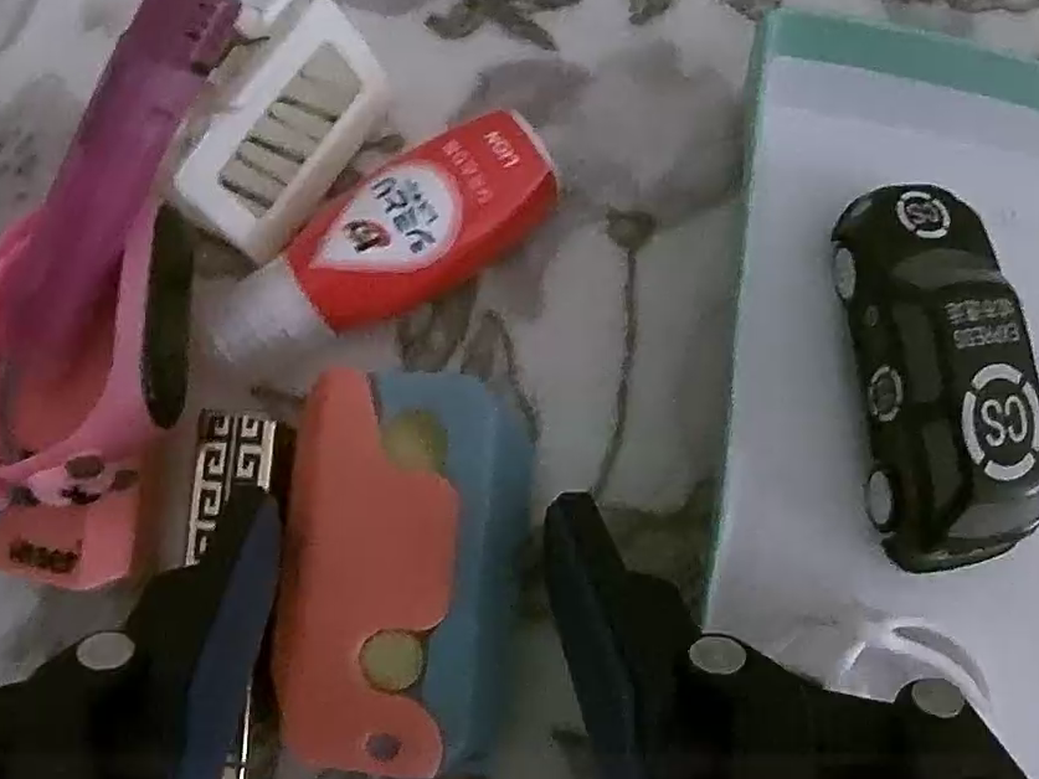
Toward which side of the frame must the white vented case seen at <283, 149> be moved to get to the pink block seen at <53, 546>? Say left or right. left
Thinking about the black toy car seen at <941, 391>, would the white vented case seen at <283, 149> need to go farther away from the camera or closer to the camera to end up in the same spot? closer
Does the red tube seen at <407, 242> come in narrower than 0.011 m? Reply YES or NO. NO
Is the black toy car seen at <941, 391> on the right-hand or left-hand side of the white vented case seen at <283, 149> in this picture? right
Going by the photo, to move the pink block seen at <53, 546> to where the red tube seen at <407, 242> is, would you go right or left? right
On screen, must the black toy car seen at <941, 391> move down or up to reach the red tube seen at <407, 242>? up
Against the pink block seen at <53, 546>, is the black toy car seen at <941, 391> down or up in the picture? up
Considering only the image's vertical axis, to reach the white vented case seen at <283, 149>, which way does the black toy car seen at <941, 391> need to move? up
